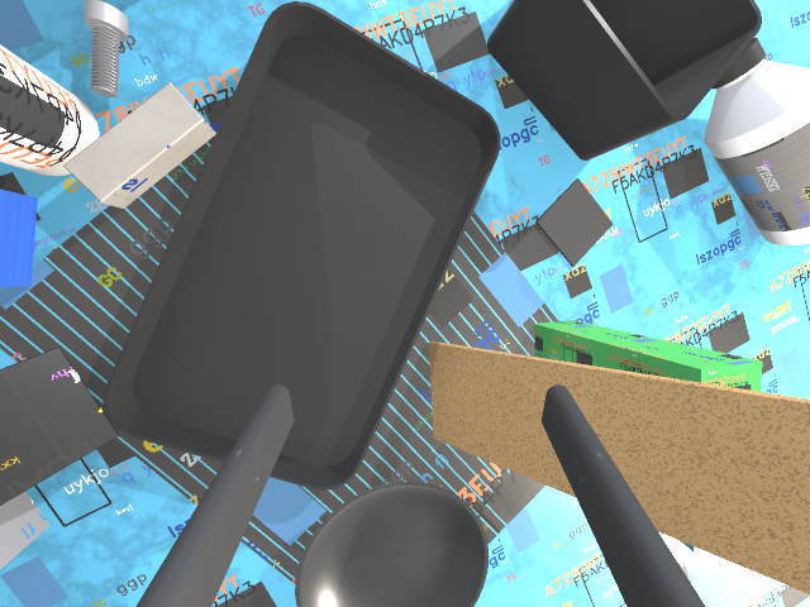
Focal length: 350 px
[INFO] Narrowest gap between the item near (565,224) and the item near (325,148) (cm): 5.6 centimeters
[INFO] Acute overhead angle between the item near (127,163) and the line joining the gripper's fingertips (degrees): 41 deg
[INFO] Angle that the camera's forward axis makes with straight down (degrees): 13 deg
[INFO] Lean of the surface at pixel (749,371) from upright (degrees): 90 deg
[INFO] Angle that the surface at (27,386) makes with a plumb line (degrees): 49 deg
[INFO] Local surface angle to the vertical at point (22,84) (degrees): 0 deg
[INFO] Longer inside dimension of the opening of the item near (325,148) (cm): 26.3 centimeters
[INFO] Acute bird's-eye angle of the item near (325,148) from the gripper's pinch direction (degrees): 65 deg
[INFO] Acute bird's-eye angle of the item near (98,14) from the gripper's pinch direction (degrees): 83 deg
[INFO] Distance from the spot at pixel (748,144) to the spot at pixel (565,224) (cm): 13.4 centimeters
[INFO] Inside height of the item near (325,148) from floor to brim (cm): 2.5 centimeters
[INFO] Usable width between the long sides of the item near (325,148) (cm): 15.0 centimeters
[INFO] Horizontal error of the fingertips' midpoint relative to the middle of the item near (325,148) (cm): 5.5 centimeters
